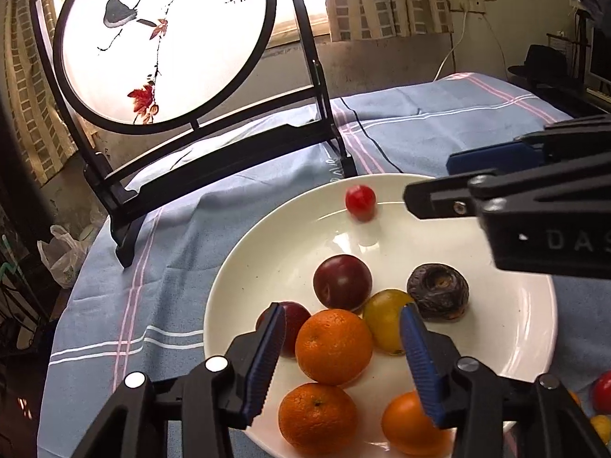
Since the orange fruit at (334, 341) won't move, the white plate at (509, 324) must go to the left in the image to meet it.
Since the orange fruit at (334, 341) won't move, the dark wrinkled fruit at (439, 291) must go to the left in the image to meet it.
